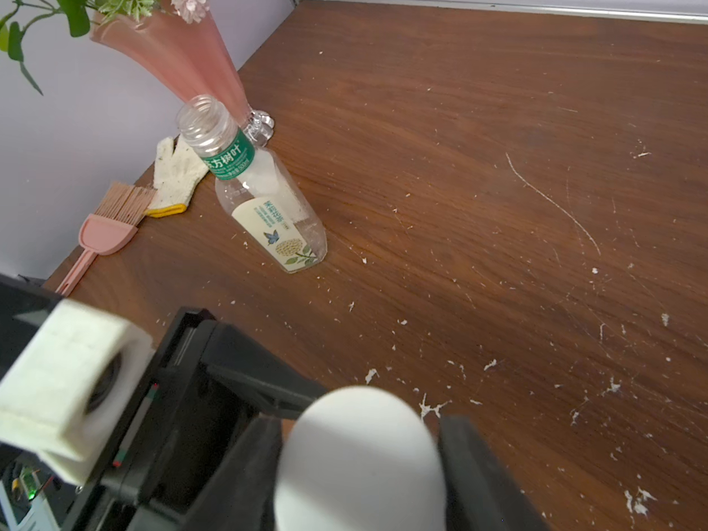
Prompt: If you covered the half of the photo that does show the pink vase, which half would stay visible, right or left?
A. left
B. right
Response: B

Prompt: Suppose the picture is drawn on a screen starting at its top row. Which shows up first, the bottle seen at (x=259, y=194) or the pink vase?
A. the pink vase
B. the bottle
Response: A

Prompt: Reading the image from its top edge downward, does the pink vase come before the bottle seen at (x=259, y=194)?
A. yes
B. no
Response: A

